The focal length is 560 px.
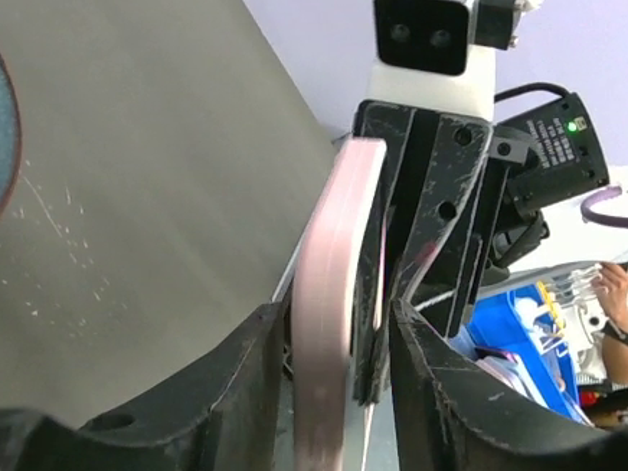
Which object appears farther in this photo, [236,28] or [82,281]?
[236,28]

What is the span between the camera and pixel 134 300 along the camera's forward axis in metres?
0.359

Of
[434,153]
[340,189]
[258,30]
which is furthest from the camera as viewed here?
[258,30]

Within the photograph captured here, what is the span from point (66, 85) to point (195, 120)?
126 millimetres

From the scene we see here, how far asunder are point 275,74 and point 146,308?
0.371 m

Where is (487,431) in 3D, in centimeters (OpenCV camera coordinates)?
(2.0, 2.3, 6.5)

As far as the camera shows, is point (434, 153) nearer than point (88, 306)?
Yes

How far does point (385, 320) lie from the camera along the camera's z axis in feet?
0.656

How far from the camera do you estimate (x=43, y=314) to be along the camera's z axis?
11.90 inches

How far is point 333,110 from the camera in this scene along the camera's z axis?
0.752 m

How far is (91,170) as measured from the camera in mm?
366

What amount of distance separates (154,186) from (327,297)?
1.043ft

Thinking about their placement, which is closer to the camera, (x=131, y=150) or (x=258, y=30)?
(x=131, y=150)

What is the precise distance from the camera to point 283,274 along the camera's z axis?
0.511 metres

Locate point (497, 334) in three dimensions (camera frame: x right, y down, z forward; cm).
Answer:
(28.6, 15.5, 86.6)

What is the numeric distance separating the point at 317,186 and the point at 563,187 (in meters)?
0.359

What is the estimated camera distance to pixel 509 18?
0.232m

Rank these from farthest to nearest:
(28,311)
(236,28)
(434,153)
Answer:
1. (236,28)
2. (28,311)
3. (434,153)

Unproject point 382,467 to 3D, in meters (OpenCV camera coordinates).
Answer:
(0.066, 0.223, 0.534)

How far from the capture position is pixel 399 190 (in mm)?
233

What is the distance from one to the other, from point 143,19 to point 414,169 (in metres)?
0.335

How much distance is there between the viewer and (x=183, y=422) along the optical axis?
0.240 feet

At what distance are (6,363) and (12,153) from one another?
0.105 metres
